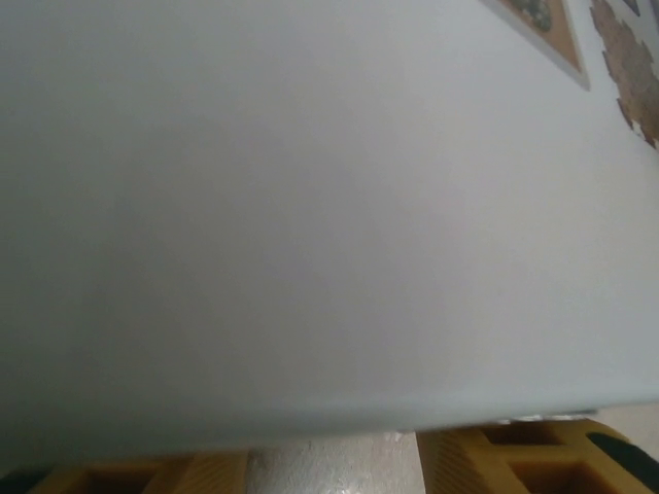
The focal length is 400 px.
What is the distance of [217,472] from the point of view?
6.6 cm

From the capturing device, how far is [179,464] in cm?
5.8

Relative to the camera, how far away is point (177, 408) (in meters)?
0.05

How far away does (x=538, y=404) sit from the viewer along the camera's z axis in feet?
0.20

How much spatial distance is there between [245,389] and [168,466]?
0.072 ft

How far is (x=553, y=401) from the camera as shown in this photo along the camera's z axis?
6.3cm

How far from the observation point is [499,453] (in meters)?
0.06

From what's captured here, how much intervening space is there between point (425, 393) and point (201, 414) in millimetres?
29

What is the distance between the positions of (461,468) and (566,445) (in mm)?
17

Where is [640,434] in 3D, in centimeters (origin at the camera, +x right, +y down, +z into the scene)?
(17.8, 10.7, 22.4)

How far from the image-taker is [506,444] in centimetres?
6.5

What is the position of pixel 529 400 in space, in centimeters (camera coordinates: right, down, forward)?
(3.1, 2.4, 6.1)

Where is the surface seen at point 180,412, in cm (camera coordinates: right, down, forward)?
(-1.7, 1.9, 4.6)

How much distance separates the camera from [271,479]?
0.10 m

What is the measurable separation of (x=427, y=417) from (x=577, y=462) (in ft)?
0.08

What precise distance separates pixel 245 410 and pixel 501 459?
0.04 m

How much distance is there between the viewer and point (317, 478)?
108mm
